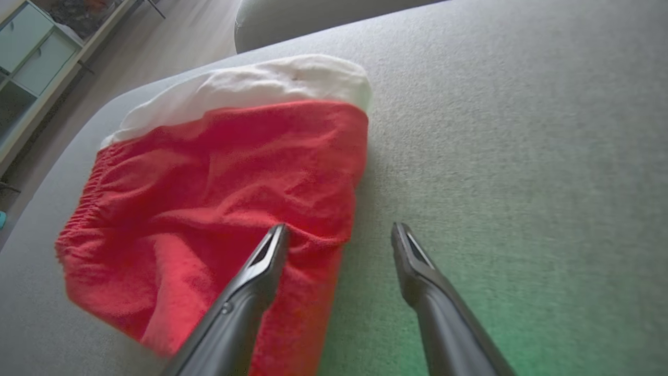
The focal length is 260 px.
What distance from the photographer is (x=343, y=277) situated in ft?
0.461

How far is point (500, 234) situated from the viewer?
0.405 ft

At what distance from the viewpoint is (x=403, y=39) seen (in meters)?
0.232

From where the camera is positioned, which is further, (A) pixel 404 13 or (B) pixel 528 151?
(A) pixel 404 13

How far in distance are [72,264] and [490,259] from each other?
0.200 meters

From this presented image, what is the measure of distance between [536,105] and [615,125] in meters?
0.039

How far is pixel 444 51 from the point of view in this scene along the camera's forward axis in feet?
0.667

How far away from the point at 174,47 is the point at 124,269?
1789 mm

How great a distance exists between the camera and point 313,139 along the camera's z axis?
0.416 feet

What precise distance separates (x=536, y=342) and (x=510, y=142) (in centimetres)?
10.0

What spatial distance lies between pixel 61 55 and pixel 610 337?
2269 millimetres

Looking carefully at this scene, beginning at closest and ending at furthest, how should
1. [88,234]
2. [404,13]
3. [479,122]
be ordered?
1. [88,234]
2. [479,122]
3. [404,13]

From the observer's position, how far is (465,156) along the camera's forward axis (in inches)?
5.89

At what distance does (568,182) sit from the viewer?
0.123 metres

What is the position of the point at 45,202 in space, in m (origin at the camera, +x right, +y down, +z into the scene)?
(-0.430, 0.023, 0.364)

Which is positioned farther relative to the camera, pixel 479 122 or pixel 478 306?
pixel 479 122

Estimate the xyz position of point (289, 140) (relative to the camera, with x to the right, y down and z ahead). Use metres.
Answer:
(-0.022, -0.024, 0.131)

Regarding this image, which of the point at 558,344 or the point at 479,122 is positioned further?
the point at 479,122

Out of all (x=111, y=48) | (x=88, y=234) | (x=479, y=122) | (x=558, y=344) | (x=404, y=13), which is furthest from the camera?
(x=111, y=48)

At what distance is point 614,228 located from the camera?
10.8 cm

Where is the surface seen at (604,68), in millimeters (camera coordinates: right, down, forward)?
(163, -71, 146)

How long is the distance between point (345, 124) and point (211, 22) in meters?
1.722

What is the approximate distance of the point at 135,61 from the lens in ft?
5.314
